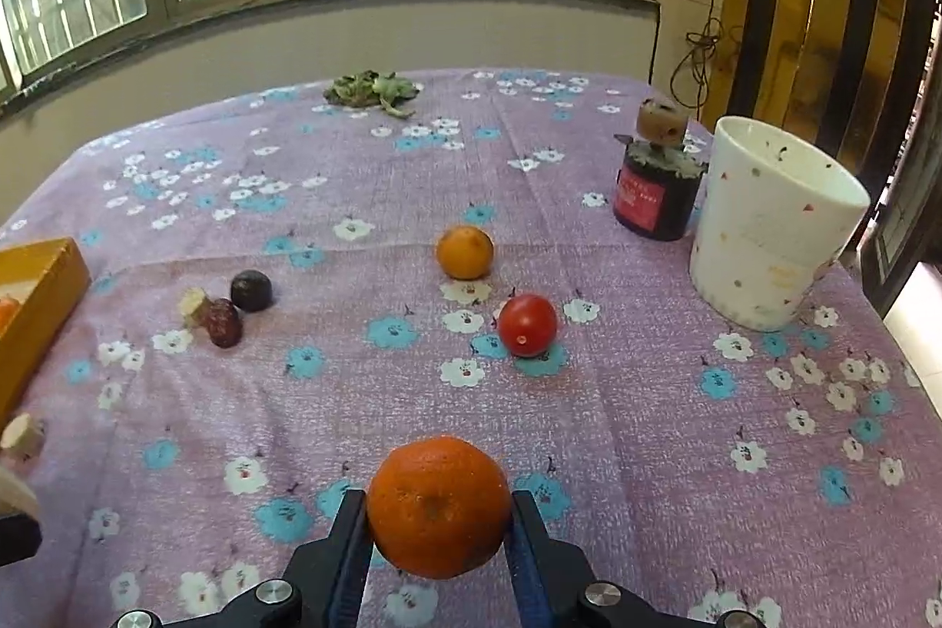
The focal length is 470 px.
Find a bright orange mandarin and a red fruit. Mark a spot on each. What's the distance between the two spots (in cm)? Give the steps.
Bright orange mandarin: at (439, 505), depth: about 10.2 cm
Red fruit: at (529, 317), depth: about 21.3 cm
Difference across the image: about 7.1 cm
Depth difference = 21.3 - 10.2 = 11.1 cm
Straight-line distance = sqrt(difference across the image^2 + depth difference^2) = sqrt(7.1^2 + 11.1^2) = 13.2 cm
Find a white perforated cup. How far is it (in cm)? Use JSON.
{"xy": [781, 210], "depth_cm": 17.3}
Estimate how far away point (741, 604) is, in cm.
14.5
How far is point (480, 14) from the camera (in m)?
0.947
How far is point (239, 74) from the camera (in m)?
1.006
